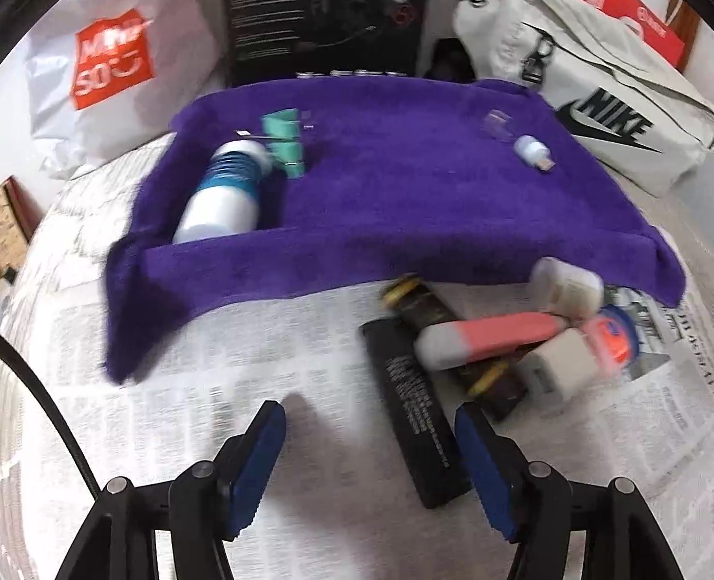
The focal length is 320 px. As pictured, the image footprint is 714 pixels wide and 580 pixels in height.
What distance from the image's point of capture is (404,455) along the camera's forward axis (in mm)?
103

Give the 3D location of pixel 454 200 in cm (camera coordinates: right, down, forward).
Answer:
(6.2, -5.9, 19.0)

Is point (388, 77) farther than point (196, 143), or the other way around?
point (388, 77)

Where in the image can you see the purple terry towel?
[426, 216]

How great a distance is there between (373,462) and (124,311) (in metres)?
0.122

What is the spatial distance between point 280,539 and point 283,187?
0.190 meters

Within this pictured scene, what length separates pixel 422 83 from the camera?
247mm

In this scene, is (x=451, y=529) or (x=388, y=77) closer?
(x=451, y=529)

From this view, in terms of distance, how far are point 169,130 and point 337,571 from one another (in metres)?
0.386

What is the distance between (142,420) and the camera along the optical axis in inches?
4.44

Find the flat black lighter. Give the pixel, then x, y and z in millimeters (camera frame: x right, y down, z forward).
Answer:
(416, 421), at (21, 46, 102)

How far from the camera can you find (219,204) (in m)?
0.136

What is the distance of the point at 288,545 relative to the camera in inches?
3.47

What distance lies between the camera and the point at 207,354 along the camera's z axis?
0.134m

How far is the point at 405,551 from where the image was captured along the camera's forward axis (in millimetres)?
87

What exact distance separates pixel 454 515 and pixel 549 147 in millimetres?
309

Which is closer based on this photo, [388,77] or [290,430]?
[290,430]

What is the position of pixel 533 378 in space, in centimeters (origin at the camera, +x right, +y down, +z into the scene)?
(7.5, 3.6, 11.5)

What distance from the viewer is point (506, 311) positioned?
0.151 m
